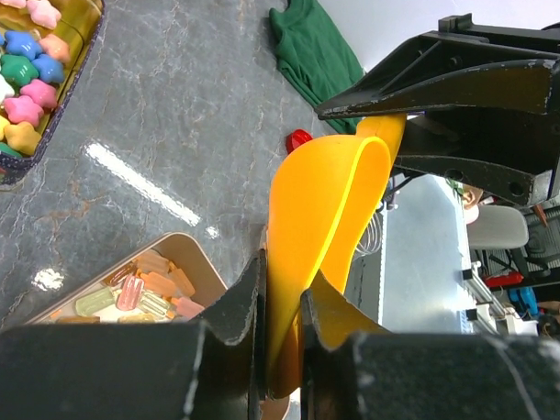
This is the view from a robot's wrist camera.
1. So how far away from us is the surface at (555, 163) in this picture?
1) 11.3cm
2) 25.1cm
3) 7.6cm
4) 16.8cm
4
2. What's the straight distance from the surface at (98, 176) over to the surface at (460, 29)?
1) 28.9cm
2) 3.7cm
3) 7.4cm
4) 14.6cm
1
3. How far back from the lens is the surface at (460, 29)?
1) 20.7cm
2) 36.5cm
1
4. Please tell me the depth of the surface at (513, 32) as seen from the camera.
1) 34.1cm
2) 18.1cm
2
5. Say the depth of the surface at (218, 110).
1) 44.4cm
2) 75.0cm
1
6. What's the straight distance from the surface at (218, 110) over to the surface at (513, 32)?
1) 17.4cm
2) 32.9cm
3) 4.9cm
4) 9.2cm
2
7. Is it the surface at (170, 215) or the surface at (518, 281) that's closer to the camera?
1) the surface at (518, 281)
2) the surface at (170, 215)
2
